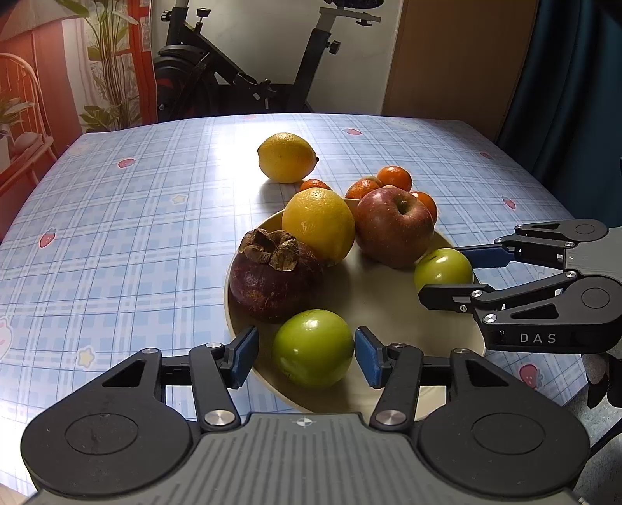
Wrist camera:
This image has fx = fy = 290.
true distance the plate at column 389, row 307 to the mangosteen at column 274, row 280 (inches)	4
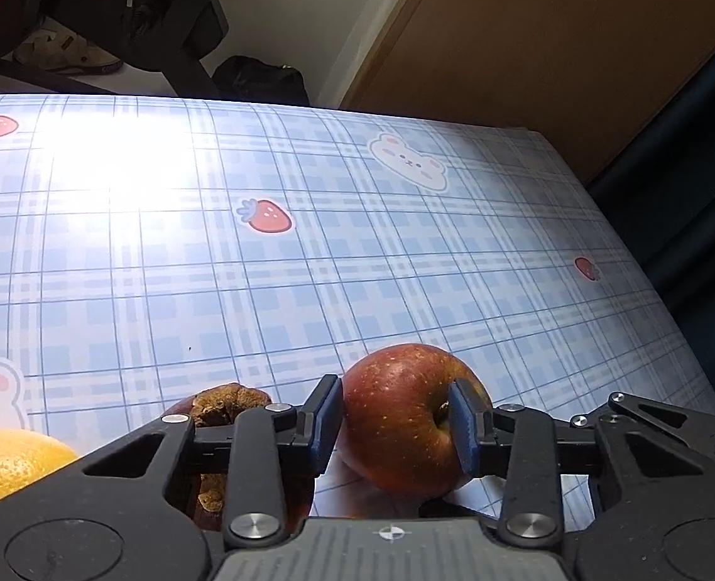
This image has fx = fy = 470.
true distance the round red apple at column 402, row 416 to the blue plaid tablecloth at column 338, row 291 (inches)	4
